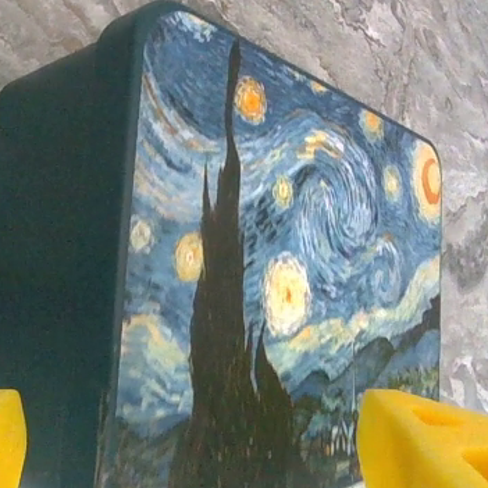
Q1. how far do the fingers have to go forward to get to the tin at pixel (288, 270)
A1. 0.065 m more.

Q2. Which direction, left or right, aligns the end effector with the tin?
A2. It's right for the tin.

